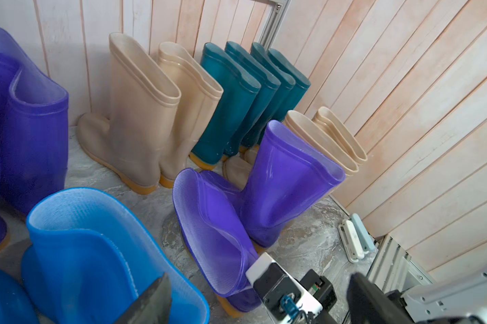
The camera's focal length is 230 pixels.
Give me the depth of the purple rain boot at (293, 175).
A. 8.3 inches
B. 15.8 inches
Answer:
B
For alignment with the purple rain boot at (293, 175), what lateral step should the arm take?
A. 2.4 inches to the right
B. 2.4 inches to the left
Answer:
A
To aim at the glossy purple rubber boot at (29, 100), where should the TCP go, across and up or down?
A. 9.7 inches to the right, 1.0 inches up
B. 9.7 inches to the left, 1.0 inches down
C. 9.7 inches to the left, 1.0 inches up
D. 9.7 inches to the right, 1.0 inches down
Answer:
C
tcp to the glossy purple rubber boot at (29, 100) along the approach axis, how far
A. 5.1 inches
B. 10.0 inches
C. 3.6 inches
D. 7.1 inches
Answer:
D
